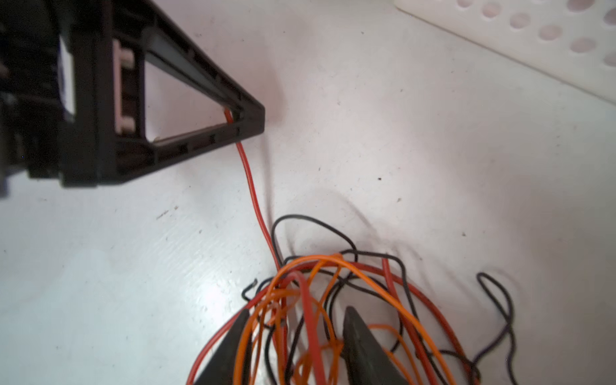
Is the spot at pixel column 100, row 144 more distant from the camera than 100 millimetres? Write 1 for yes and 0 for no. 0
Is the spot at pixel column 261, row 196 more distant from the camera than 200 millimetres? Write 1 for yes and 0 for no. 0
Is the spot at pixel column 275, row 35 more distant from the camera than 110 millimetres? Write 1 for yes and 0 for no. 1
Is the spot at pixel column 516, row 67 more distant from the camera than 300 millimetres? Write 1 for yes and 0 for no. 0
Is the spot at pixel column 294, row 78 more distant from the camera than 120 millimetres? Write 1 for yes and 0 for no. 1
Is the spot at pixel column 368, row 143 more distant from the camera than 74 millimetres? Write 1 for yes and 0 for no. 1
